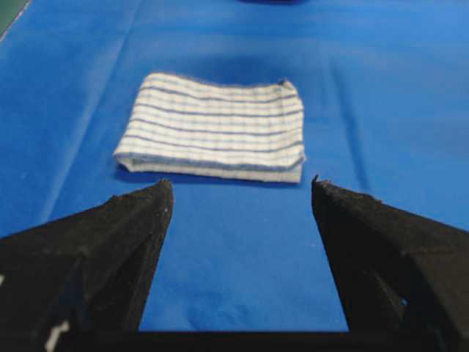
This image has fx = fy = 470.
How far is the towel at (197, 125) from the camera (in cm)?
48.1
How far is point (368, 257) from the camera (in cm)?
11.5
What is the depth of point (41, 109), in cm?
52.2
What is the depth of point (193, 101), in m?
0.517
